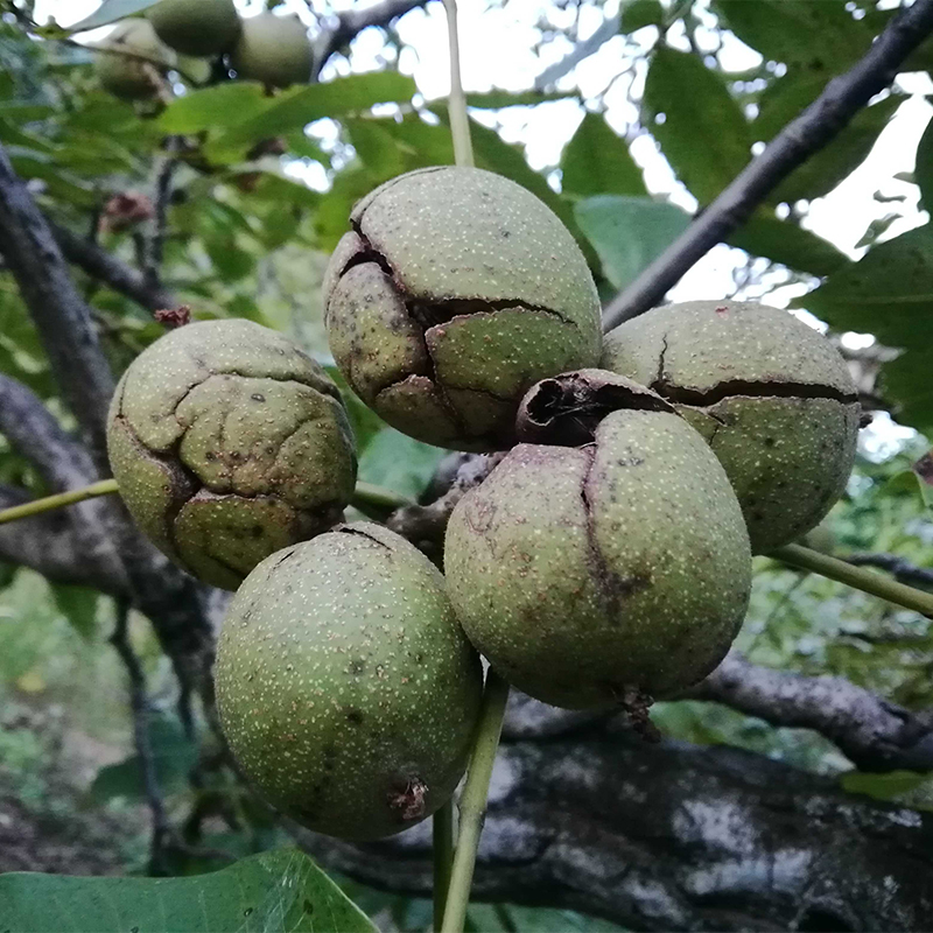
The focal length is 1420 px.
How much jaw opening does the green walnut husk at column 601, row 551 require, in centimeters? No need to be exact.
5

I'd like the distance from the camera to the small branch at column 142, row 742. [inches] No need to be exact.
18

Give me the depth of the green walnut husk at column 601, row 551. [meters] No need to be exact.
0.24

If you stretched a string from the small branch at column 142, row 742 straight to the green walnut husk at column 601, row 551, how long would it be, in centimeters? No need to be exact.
28

